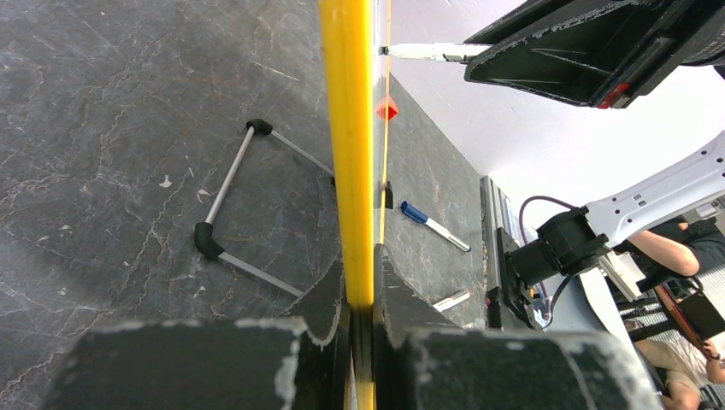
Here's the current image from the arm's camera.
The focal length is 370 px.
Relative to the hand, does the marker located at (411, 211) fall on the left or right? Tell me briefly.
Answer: I'm going with right.
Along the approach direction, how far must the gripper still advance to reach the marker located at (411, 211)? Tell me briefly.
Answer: About 8.3 in along the axis.
